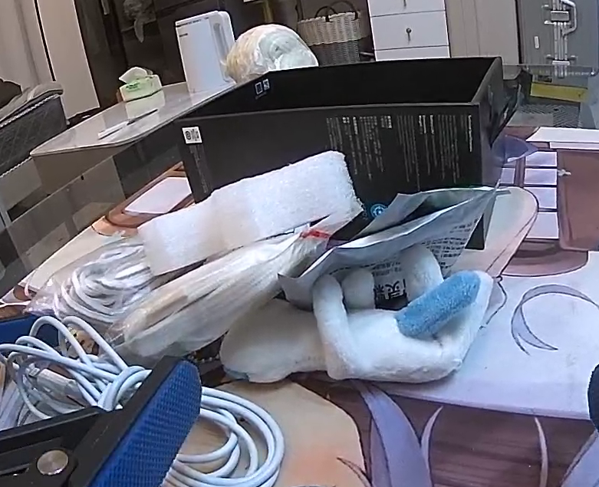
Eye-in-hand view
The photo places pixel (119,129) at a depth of 116cm.
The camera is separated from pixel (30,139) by 174cm.
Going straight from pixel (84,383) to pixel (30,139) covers 199cm.
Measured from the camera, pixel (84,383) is 15cm away.
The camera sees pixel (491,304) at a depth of 19cm.
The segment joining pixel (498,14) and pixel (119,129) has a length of 149cm.
